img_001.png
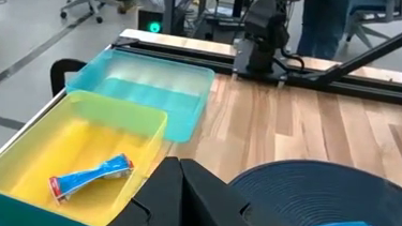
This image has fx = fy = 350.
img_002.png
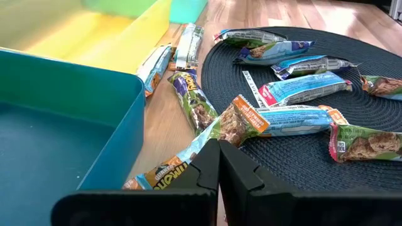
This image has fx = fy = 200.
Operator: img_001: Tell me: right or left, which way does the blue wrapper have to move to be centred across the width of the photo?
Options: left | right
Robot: right
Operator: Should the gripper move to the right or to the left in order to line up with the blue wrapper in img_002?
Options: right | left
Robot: right
